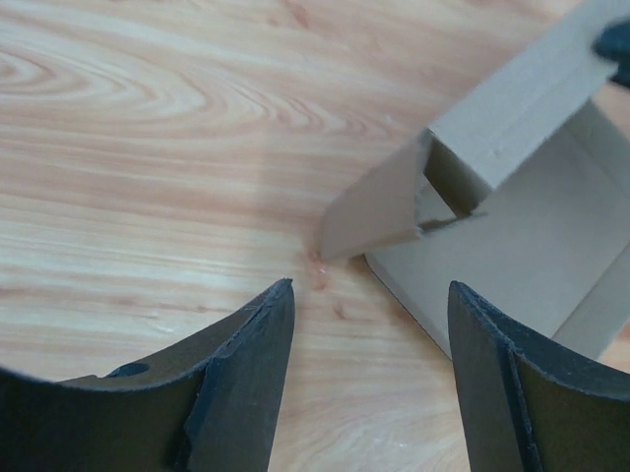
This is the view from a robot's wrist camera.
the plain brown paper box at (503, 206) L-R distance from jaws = Right 93 millimeters
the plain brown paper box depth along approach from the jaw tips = 129 millimeters
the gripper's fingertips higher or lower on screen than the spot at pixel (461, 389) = Higher
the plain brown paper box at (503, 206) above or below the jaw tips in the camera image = Above
